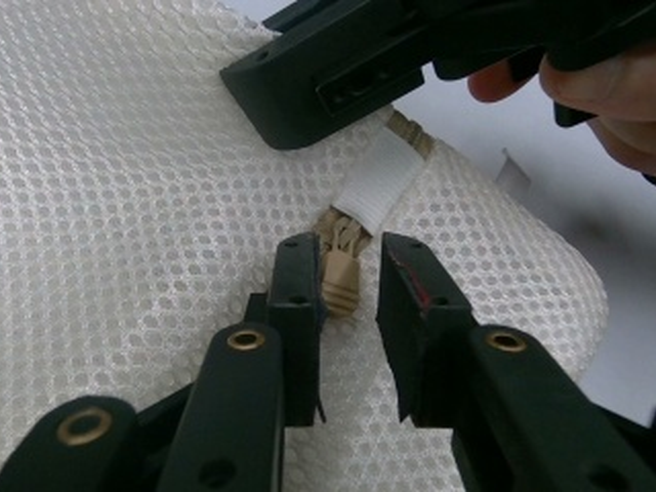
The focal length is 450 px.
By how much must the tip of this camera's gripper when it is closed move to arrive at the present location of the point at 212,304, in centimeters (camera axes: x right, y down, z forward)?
(-3.5, 0.8, 0.5)

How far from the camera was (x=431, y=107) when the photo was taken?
0.679ft

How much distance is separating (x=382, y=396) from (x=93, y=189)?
99 mm

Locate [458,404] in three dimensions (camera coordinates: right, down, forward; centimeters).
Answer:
(2.1, 2.5, 7.2)

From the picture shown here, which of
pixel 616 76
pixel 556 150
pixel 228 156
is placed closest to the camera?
pixel 616 76

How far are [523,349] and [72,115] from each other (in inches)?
5.14

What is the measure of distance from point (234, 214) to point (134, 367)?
1.98 inches

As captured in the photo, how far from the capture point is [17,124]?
12.2cm

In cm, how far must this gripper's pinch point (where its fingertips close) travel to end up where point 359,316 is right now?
1.1

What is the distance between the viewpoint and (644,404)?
159 mm

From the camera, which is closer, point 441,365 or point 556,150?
point 441,365

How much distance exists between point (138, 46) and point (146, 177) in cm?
3.7

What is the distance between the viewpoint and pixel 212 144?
131 mm

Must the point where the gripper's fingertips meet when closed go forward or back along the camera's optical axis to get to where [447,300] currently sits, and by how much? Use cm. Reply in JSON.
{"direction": "back", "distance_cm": 3.8}

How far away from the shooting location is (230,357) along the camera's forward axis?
0.064 meters

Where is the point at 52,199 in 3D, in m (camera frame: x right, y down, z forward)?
(-0.076, -0.013, 0.119)

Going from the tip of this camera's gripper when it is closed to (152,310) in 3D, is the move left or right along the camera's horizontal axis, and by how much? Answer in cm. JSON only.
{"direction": "left", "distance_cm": 5.1}

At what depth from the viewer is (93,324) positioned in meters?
0.114

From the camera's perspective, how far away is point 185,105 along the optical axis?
127 millimetres

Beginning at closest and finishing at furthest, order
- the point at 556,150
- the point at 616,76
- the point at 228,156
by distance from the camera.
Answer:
1. the point at 616,76
2. the point at 228,156
3. the point at 556,150

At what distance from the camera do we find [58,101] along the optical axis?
12.6 cm

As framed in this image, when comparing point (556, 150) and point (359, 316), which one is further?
point (556, 150)

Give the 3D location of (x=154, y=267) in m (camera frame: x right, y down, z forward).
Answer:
(-0.048, 0.006, 0.121)

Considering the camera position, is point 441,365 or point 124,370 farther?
point 124,370

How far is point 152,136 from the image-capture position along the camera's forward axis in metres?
0.129

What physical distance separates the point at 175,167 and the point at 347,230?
0.054m

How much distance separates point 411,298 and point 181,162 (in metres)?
0.085
